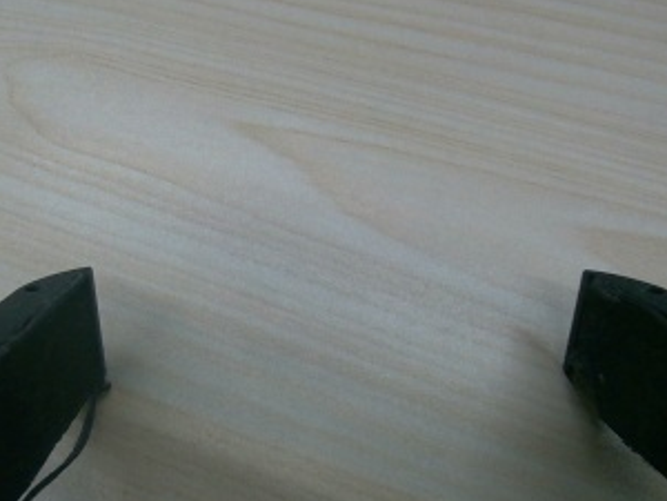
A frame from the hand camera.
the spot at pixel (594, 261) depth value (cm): 11.3
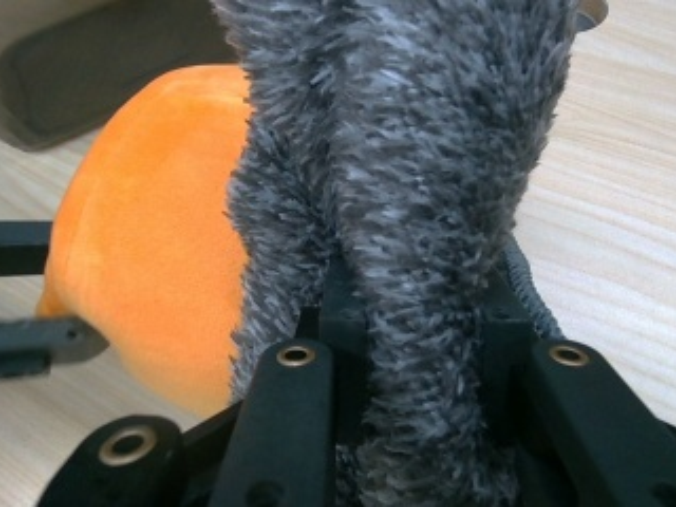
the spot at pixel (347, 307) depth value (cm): 7.7
